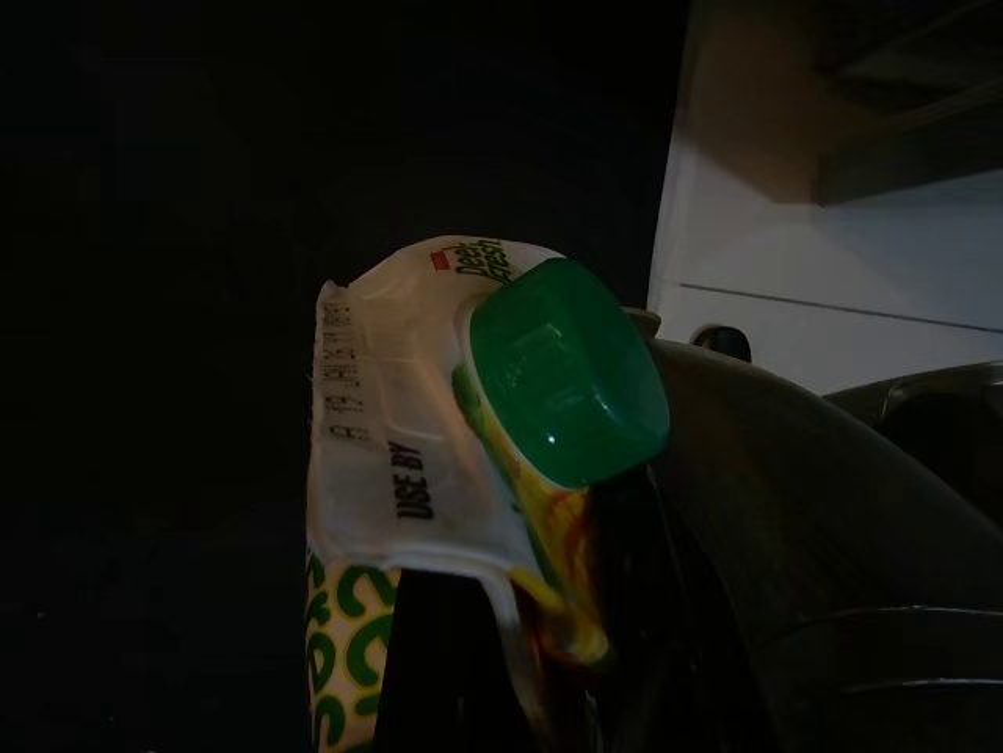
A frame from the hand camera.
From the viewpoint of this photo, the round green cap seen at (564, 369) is 6.9 cm away.
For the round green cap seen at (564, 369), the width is 2.0 cm.
